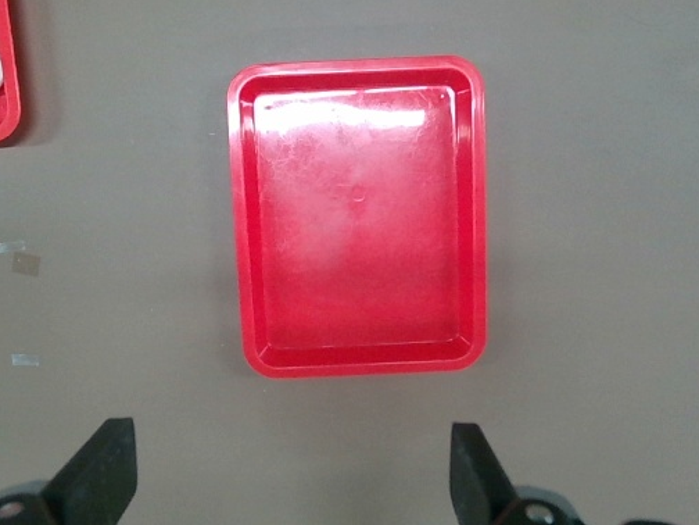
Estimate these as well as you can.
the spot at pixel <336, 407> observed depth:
63.0 centimeters
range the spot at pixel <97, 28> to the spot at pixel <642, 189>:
61.7 centimeters
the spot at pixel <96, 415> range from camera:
62.3 centimeters
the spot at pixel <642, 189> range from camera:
59.6 centimeters
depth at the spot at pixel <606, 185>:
59.4 centimeters
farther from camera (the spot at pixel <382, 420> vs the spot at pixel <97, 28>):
the spot at pixel <382, 420>
